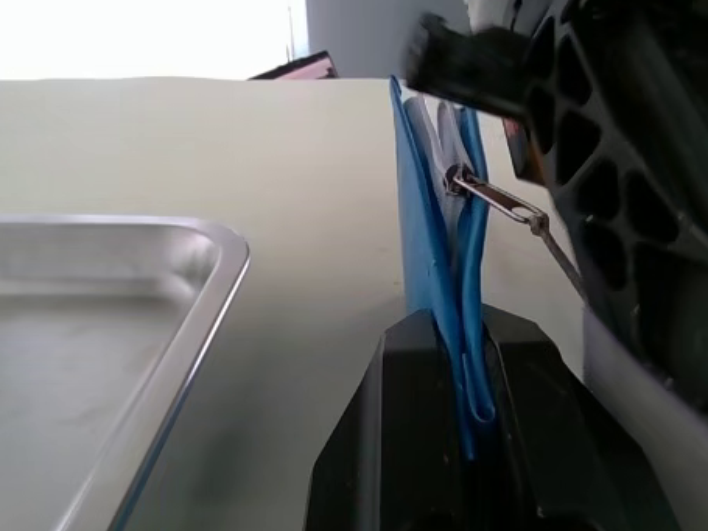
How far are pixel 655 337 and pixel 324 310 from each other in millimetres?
187

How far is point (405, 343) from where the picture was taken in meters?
0.08

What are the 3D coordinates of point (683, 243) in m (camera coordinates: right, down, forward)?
(0.038, -0.002, 0.067)

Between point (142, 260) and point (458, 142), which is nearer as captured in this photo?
point (458, 142)

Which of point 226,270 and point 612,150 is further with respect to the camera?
point 226,270

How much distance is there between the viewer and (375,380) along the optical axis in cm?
7.2

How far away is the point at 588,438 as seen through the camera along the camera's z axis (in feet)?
0.20

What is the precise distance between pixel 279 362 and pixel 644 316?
164mm

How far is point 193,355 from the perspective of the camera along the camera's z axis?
7.46 inches

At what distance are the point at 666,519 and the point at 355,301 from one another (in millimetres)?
203

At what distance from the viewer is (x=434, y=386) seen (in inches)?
2.69

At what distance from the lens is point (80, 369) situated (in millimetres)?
227

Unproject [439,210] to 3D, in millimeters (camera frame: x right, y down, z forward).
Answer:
(15, -9, 103)

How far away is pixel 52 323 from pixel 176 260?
0.06 m

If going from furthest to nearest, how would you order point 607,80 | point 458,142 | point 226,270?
1. point 226,270
2. point 458,142
3. point 607,80

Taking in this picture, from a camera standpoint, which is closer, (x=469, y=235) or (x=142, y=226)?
(x=469, y=235)

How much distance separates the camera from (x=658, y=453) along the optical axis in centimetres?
7.4

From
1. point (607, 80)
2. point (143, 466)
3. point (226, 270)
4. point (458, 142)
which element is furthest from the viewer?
point (226, 270)

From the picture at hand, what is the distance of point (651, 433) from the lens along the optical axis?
0.07 metres

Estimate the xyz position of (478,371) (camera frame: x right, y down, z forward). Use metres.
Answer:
(0.015, 0.013, 0.073)

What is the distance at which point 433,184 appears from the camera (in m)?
0.11

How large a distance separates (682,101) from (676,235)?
0.070 feet
